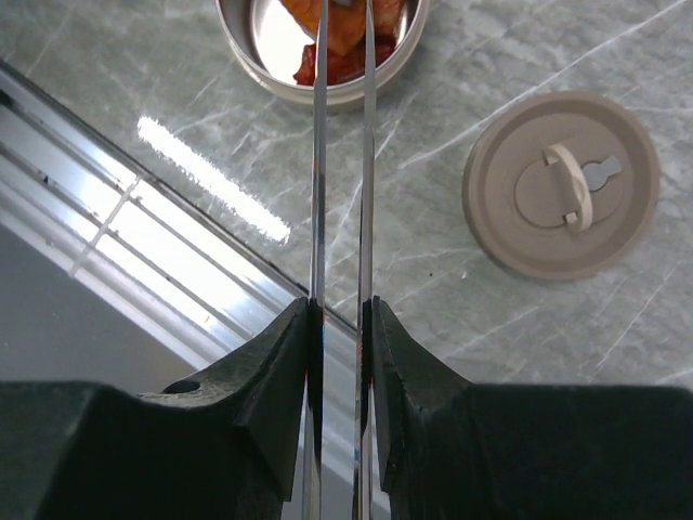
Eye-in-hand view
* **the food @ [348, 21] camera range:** 238mm
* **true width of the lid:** 116mm
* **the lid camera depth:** 258mm
